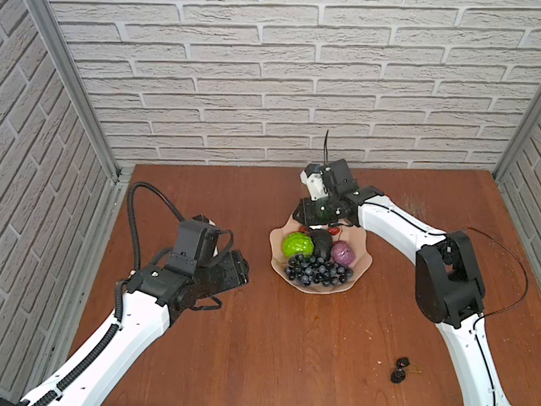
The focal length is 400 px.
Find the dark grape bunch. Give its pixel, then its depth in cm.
(308, 270), 91.9 cm
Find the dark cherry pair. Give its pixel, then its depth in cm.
(398, 374), 83.6 cm
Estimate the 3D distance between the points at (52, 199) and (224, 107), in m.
0.49
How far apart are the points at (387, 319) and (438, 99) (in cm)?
60.2
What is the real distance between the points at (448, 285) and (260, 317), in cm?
46.4
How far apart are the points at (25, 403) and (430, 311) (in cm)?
55.2
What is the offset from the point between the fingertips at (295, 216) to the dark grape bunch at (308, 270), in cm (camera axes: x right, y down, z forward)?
2.6, 12.3, -12.6
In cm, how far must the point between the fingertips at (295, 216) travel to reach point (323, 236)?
8.8
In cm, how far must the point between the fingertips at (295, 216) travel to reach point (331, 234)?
10.4
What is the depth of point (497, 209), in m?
1.18
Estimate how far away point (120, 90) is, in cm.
106.6
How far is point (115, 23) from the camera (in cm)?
93.3
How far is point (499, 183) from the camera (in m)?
1.29
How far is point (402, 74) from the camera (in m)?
1.04
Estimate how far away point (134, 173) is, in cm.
124.1
